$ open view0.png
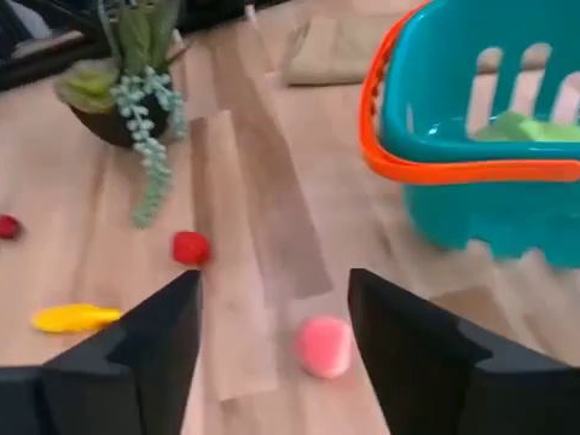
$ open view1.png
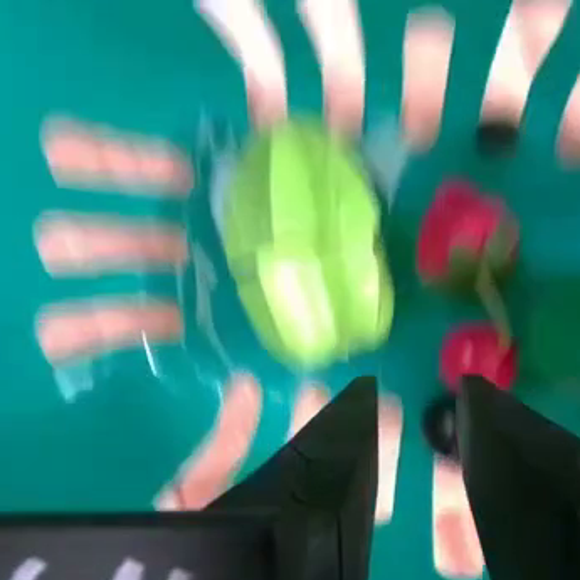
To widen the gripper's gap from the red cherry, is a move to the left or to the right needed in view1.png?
Left
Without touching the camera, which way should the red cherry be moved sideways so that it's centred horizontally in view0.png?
Right
